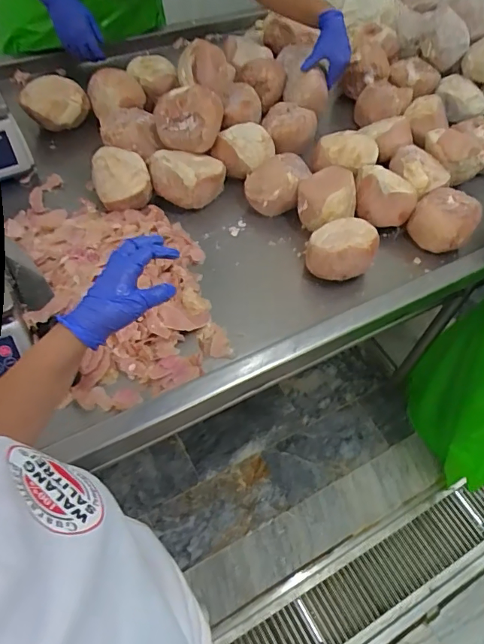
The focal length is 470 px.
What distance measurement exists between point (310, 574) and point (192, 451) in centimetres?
50.2

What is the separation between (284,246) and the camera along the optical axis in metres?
0.960

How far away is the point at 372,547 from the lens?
1432 millimetres

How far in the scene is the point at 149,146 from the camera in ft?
3.336

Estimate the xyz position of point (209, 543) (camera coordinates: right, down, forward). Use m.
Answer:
(-0.095, 0.641, 1.358)

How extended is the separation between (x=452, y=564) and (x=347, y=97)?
1371 mm

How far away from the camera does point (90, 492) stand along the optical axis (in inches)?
14.35

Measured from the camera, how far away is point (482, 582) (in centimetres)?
136.6

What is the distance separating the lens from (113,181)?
0.940m

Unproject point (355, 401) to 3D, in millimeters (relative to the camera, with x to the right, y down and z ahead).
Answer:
(396, 278, 1652)

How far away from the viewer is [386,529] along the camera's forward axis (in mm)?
1457

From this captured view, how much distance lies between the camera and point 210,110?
97.3cm

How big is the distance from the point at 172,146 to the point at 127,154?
0.101 m

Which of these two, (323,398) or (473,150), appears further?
(323,398)

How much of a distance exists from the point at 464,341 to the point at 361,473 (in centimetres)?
53.1

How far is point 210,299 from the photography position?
2.857ft

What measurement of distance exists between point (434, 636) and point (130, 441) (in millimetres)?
1150

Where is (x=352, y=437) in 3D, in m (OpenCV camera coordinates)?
(0.369, 0.384, 1.568)

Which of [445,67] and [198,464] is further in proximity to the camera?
[198,464]

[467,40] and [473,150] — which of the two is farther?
[467,40]

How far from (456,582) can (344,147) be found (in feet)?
4.128

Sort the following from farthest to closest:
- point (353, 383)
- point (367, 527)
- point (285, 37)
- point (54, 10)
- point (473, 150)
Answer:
point (353, 383) → point (367, 527) → point (285, 37) → point (54, 10) → point (473, 150)

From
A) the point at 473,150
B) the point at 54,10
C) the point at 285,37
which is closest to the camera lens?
the point at 473,150
